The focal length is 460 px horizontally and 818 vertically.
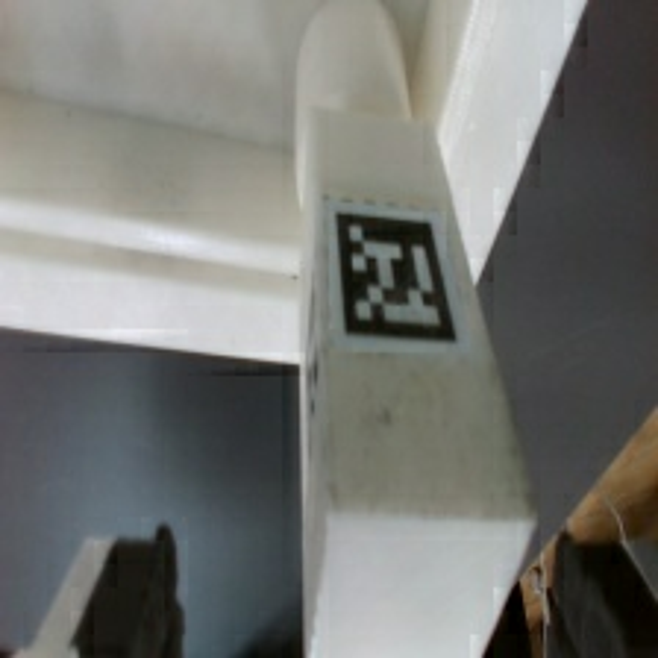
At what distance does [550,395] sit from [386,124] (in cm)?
16.8

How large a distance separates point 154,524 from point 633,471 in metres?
2.357

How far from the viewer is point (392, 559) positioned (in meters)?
0.069

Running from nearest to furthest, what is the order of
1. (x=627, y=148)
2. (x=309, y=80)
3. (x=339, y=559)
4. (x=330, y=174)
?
(x=339, y=559)
(x=330, y=174)
(x=309, y=80)
(x=627, y=148)

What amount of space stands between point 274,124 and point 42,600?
0.290m

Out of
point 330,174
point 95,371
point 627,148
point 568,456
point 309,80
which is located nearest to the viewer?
point 330,174

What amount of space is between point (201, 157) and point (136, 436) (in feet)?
0.393

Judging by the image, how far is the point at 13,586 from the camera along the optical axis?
309 millimetres

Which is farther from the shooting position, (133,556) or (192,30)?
(192,30)

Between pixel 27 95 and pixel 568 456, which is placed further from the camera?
pixel 568 456

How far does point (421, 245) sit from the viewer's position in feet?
0.308

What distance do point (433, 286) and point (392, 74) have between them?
0.054 m

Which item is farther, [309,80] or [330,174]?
[309,80]

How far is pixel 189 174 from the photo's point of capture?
14.6 centimetres

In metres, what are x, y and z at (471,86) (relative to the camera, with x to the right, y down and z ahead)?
(0.035, -0.034, 0.117)

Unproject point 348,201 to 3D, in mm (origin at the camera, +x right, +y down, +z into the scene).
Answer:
(3, -15, 97)

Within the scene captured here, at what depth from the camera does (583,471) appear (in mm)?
281

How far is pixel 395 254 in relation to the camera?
9.2 cm

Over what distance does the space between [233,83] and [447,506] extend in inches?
4.25

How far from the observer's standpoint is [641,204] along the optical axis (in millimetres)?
181

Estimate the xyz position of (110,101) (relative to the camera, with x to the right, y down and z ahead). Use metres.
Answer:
(-0.070, -0.039, 0.146)

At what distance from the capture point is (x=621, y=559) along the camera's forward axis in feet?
0.257

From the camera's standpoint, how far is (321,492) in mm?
69
